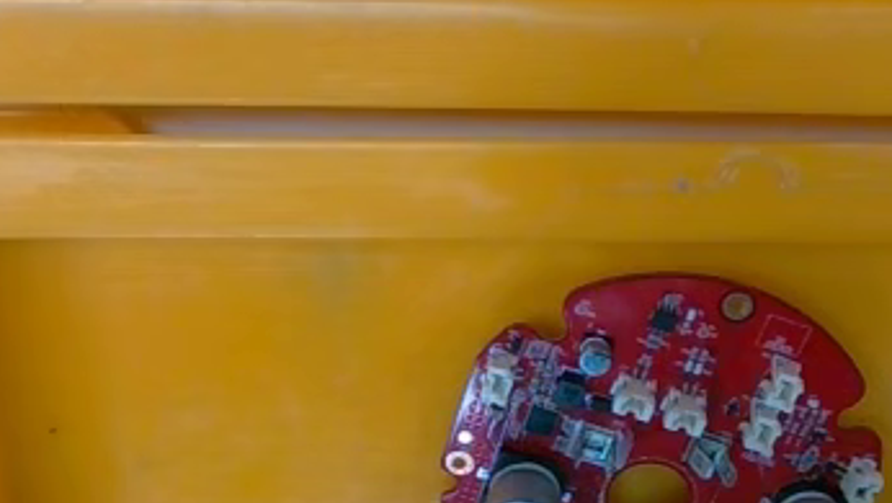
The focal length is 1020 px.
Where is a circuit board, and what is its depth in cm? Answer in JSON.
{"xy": [736, 395], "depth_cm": 21.1}
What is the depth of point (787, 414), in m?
0.21
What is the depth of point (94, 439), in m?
0.22
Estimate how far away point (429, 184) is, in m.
0.14
